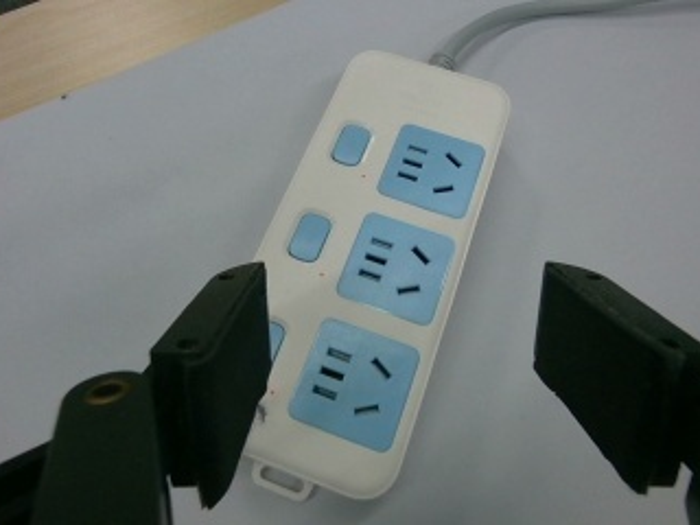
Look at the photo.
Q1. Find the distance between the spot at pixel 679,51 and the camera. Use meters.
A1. 0.256 m

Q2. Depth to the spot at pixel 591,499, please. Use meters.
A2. 0.172 m

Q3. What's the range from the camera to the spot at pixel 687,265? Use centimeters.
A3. 20.7 cm

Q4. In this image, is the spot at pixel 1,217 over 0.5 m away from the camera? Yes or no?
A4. no

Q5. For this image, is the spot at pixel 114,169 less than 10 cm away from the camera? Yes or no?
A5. no

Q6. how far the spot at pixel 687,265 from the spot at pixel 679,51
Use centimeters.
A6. 13.2 cm

